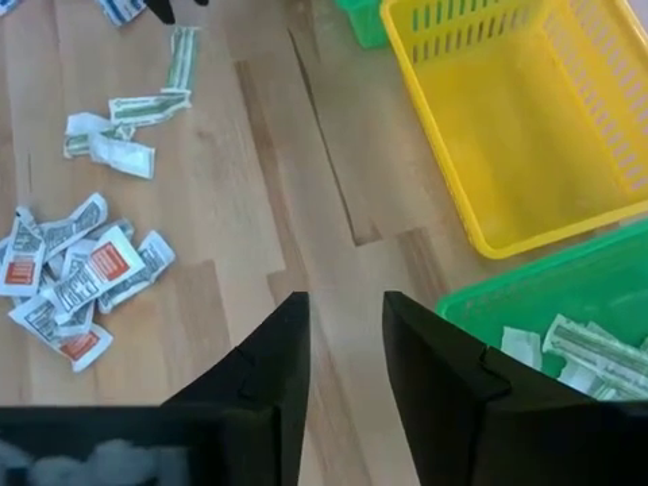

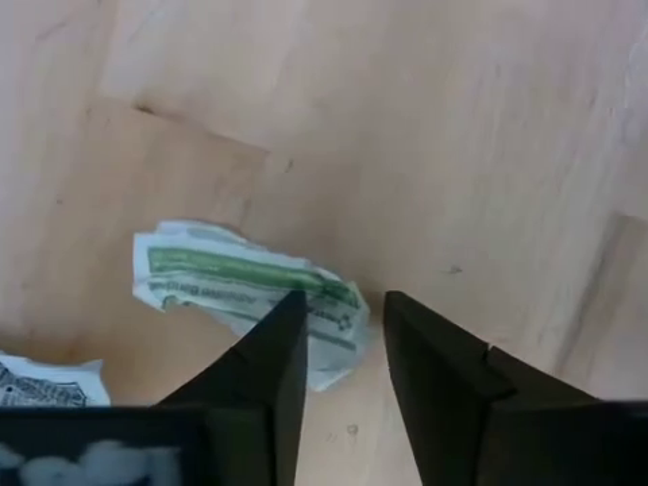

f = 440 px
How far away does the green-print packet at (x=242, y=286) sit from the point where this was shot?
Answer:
10.8 centimeters
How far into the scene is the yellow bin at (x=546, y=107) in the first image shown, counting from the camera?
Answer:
26.8 centimeters
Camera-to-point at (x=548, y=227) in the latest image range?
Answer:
11.2 centimeters
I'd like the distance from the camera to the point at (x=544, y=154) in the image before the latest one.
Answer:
26.2 centimeters
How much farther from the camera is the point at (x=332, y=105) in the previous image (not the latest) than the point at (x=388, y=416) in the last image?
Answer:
17.6 centimeters
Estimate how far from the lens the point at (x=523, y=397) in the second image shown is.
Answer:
6.0 centimeters
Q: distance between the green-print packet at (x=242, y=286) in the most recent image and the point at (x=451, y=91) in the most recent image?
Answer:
7.0 centimeters
